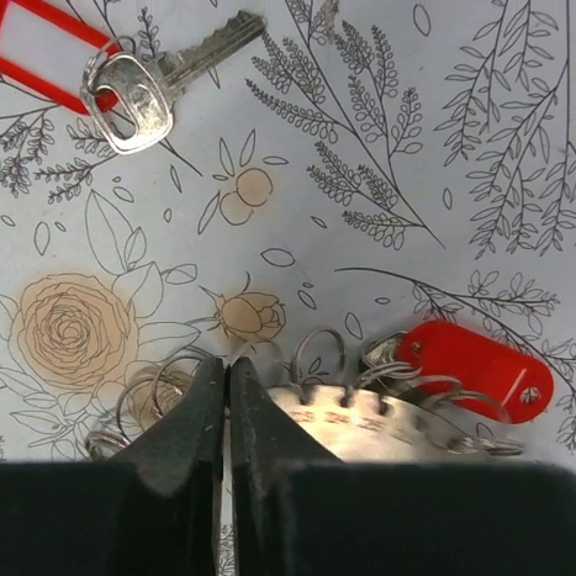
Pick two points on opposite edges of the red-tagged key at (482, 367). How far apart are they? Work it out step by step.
Real size ≈ 4.7 cm
Opposite edges: (412, 329), (548, 403)
Size in pixels = √((548 − 412)² + (403 − 329)²) = 155 px
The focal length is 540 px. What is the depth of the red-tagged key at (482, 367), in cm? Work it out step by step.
Depth = focal length × real size ÷ size in pixels = 540 × 4.7 ÷ 155 = 16.4 cm
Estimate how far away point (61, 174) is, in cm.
15.5
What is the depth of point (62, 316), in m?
0.166
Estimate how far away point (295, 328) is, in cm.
16.2
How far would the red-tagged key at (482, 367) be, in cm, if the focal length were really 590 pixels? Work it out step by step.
Depth = focal length × real size ÷ size in pixels = 590 × 4.7 ÷ 155 = 17.9 cm
